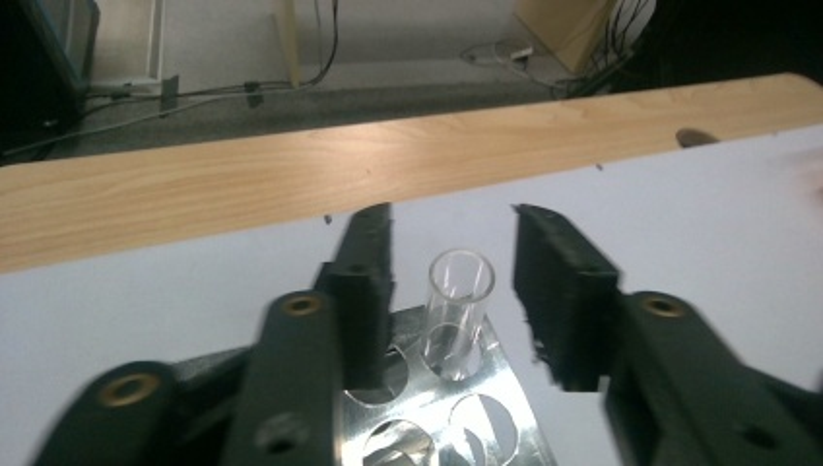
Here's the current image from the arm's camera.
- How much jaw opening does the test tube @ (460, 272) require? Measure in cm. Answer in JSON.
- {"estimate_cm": 1.4}
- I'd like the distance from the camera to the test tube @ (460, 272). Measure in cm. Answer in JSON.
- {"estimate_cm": 10.2}
